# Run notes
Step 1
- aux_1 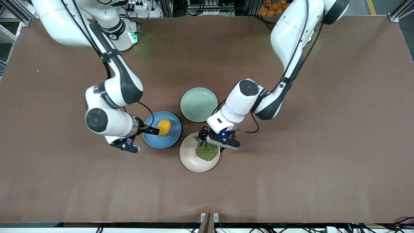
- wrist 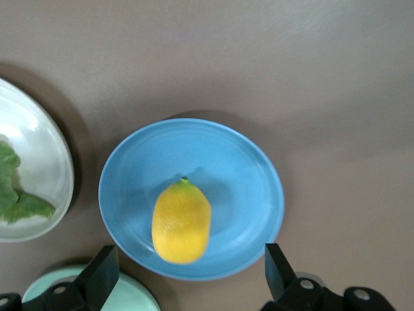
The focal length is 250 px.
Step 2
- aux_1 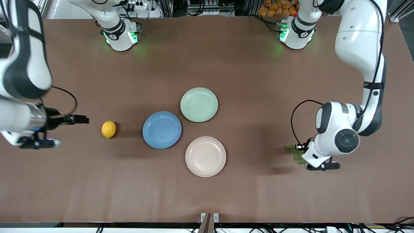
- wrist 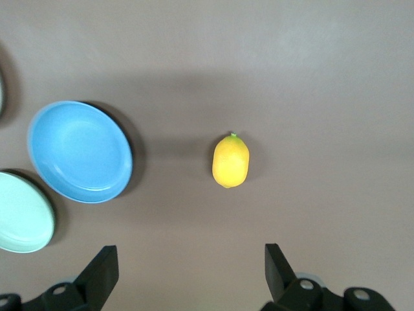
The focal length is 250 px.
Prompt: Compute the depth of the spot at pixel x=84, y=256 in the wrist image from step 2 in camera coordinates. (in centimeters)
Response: 58.1

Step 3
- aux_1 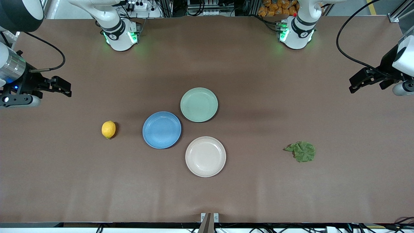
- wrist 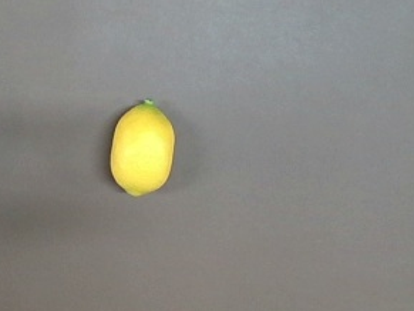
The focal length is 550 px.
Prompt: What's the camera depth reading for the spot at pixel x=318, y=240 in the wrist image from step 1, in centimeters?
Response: 29.9

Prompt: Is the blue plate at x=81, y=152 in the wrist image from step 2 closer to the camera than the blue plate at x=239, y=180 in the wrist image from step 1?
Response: nope

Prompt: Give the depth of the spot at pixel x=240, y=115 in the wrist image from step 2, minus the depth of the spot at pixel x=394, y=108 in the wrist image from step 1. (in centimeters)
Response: 18.6

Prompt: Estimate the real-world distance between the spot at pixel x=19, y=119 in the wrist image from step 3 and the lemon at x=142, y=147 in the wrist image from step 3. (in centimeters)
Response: 14.2

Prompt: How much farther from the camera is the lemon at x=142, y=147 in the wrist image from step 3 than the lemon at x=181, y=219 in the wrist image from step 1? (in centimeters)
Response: 27.5

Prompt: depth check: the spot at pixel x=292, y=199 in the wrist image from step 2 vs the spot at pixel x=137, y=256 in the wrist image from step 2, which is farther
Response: spot at pixel x=137, y=256 in the wrist image from step 2

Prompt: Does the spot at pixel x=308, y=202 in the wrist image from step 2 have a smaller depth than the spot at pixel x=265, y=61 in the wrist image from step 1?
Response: nope

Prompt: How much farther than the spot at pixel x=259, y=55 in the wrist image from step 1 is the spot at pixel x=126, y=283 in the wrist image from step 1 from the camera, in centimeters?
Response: 9.1

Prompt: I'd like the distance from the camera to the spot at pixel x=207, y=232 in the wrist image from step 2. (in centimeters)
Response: 51.5

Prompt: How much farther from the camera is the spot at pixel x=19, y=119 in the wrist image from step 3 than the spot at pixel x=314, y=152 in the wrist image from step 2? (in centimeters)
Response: 11.1

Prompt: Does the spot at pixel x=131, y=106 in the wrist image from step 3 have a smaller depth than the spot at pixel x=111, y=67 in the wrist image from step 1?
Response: nope

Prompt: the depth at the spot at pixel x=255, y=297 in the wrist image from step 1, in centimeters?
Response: 33.8

